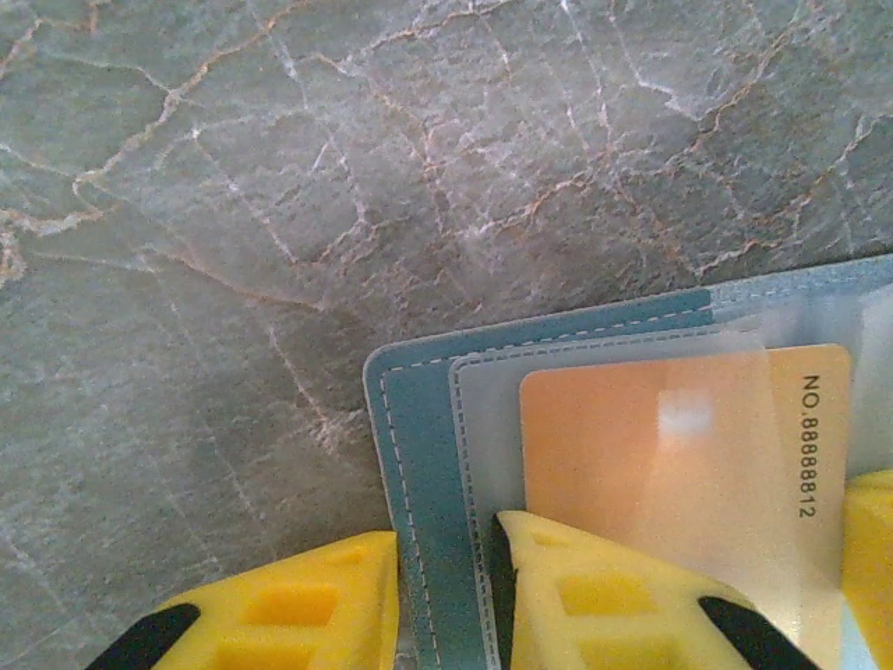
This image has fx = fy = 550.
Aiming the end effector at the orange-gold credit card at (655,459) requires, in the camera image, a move up.
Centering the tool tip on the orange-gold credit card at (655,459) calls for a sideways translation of 35 millimeters to the right.
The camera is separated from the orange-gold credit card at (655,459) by 91 millimeters.
